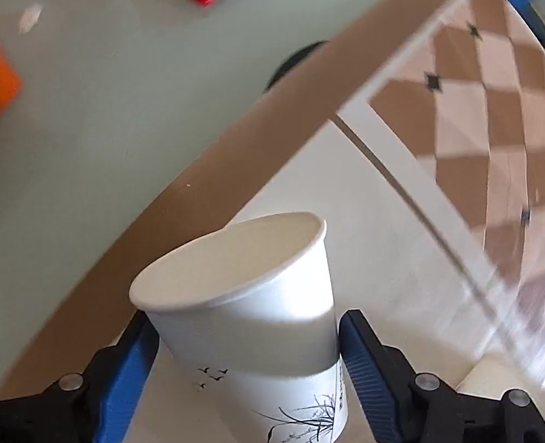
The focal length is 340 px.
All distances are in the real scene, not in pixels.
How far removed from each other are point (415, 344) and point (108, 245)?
0.210 m

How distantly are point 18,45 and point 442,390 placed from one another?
298 mm

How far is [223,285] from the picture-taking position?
0.085 metres

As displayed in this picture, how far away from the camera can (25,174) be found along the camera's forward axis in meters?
0.168

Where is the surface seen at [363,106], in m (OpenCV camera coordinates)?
(0.061, -0.076, 0.211)

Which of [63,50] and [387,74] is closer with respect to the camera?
[63,50]

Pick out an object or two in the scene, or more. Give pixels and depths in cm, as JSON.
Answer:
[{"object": "white paper cup", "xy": [251, 326], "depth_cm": 8.3}]

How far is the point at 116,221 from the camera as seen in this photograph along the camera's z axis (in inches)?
7.03

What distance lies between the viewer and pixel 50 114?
0.173m

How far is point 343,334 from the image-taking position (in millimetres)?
109

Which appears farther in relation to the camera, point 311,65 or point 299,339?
point 311,65

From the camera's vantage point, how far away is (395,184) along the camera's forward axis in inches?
8.36

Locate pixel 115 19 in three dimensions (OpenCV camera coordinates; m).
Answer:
(-0.104, -0.140, 0.183)

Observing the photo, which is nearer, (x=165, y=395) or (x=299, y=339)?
(x=299, y=339)

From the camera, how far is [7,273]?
6.38 inches

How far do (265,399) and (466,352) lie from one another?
0.206m

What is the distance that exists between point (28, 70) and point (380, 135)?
0.802ft

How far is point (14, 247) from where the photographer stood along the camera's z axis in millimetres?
164
